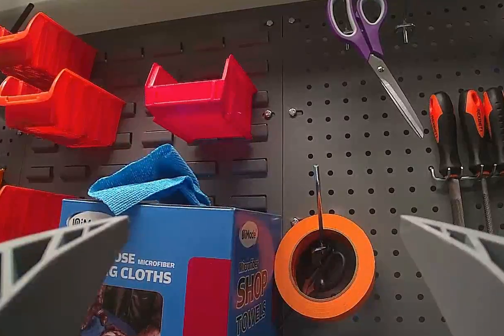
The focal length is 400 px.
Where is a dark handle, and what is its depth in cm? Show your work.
Pixel: (442, 116)
Opposite edges: (438, 91), (451, 173)
Size in pixels = sqrt((451 - 438)^2 + (173 - 91)^2) = 83 px
True size ≈ 10.3 cm
Distance = focal length * true size / size in pixels = 400 * 10.3 / 83 = 49.6 cm
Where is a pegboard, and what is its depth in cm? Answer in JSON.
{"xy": [343, 128], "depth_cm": 54.1}
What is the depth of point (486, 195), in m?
0.45
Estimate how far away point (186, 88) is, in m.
0.46
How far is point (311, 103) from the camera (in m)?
0.56
